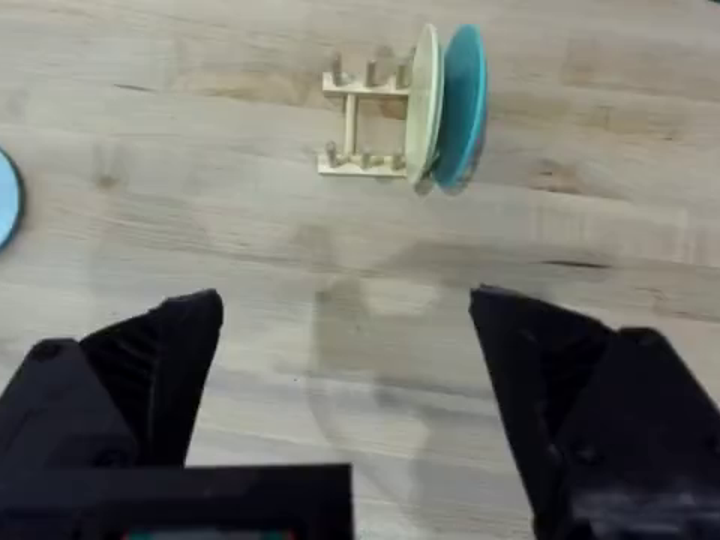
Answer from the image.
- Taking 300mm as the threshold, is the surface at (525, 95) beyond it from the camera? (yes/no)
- Yes
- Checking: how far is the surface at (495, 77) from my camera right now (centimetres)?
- 46.6cm
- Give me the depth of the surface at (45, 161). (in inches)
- 18.3in
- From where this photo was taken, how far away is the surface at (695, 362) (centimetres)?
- 46.1cm
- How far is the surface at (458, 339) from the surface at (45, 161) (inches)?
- 15.2in
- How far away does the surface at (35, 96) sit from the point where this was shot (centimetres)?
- 46.7cm
